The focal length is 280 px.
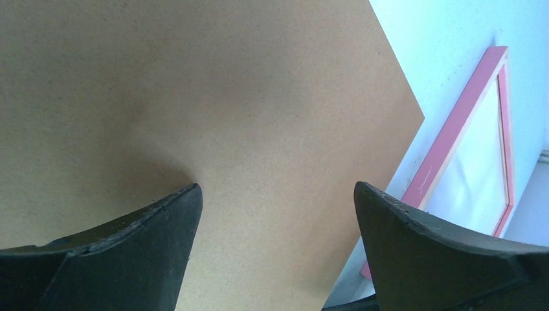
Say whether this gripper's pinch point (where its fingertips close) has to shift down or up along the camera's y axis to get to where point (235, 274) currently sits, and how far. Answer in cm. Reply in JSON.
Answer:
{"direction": "down", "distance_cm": 5.9}

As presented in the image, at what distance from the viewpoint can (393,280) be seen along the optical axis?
100 millimetres

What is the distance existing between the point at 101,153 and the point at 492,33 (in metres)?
0.448

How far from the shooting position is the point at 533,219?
733mm

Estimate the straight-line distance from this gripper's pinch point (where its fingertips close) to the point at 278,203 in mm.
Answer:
44

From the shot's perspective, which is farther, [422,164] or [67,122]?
[422,164]

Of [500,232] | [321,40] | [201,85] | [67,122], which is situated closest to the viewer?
[67,122]

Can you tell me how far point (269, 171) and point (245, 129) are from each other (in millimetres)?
34

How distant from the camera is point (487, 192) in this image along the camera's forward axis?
0.511 meters

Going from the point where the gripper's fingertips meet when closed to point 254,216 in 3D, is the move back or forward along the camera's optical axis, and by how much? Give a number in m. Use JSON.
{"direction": "forward", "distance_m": 0.031}

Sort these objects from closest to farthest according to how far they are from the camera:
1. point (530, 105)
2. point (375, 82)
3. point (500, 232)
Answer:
1. point (375, 82)
2. point (530, 105)
3. point (500, 232)

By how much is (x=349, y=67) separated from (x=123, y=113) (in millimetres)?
154

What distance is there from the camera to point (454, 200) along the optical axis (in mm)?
412

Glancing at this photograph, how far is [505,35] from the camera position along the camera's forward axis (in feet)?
1.256

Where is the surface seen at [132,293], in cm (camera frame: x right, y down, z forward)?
(-4.5, 4.3, 8.6)

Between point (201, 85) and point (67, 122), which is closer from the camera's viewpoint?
point (67, 122)

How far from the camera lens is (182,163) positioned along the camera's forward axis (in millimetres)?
143

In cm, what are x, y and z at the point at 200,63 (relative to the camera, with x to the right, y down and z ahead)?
(-3.8, -4.6, 13.8)

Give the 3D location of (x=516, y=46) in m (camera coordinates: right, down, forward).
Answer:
(0.368, -0.167, 0.421)

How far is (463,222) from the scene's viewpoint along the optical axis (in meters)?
0.464

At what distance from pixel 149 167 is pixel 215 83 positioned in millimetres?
54

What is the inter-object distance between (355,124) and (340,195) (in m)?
0.060

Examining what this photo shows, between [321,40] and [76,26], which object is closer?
[76,26]

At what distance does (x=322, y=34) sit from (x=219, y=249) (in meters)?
0.152

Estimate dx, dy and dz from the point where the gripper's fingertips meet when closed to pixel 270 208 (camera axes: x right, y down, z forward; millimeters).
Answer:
(-2, 18, 39)

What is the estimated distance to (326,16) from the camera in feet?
0.590

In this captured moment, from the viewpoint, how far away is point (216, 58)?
0.466 feet
